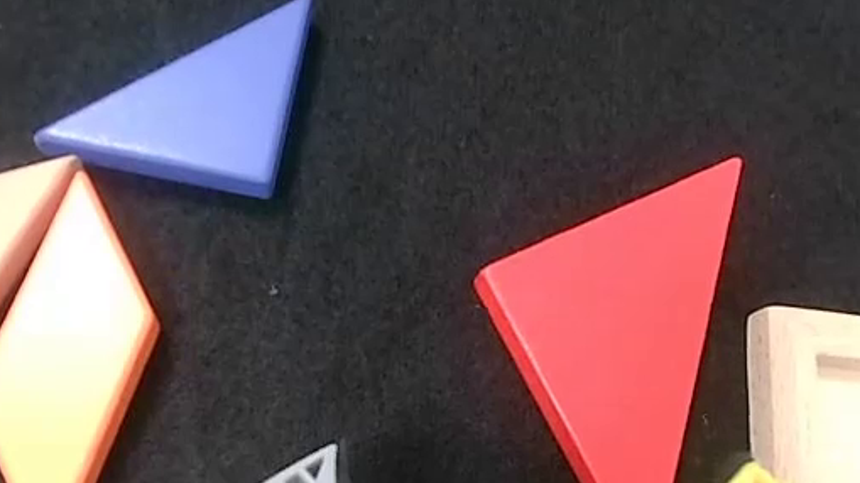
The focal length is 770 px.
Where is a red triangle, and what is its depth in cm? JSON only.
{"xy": [627, 326], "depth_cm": 15.5}
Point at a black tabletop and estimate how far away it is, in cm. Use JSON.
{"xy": [424, 157], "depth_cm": 17.4}
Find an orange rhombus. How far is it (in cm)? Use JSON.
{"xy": [61, 362], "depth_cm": 14.4}
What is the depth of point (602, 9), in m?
0.19
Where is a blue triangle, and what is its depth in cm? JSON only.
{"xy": [196, 108], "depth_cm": 16.3}
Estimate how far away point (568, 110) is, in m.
0.18
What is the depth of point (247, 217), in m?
0.17
